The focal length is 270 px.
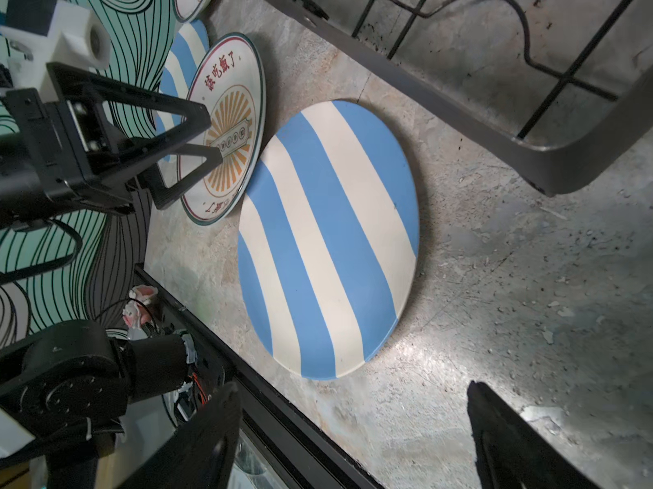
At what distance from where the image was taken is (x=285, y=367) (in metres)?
0.230

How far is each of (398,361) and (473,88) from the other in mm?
158

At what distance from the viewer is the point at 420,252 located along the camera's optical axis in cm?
16.4

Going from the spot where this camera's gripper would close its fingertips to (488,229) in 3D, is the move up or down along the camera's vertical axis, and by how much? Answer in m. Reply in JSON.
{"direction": "up", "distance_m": 0.057}

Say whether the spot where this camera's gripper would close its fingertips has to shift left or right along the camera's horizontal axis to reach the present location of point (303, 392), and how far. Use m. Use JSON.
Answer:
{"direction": "left", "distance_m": 0.026}

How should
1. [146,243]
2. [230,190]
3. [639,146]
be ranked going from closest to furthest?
[639,146] → [230,190] → [146,243]

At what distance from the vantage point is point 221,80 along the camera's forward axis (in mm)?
349

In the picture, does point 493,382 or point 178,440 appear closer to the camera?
point 178,440

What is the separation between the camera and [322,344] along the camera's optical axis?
21.2 centimetres

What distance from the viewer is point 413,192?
155 millimetres

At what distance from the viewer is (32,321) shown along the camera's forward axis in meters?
0.512

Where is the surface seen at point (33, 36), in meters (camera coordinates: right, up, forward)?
(-0.200, 0.134, 0.208)

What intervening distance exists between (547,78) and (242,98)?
291 mm

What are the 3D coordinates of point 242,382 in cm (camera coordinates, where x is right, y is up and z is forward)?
(-8.5, -13.3, 29.7)

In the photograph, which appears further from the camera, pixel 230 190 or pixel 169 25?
pixel 169 25

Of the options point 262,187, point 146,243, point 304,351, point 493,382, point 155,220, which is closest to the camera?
point 493,382

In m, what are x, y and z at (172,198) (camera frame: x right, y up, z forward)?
(-0.151, 0.043, 0.288)

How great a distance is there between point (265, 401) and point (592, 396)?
24.6cm

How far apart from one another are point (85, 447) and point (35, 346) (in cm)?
31.5

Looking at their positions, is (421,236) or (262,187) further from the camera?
(262,187)

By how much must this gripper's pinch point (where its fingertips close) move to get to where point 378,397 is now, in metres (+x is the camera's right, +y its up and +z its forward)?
(0.027, -0.046, 0.086)

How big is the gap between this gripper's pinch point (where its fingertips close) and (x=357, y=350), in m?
0.092

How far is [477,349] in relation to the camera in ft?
0.457

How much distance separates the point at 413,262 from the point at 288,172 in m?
0.149

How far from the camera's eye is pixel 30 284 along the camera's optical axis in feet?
1.654

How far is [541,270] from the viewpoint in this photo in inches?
4.76

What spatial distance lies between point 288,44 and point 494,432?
1.042ft
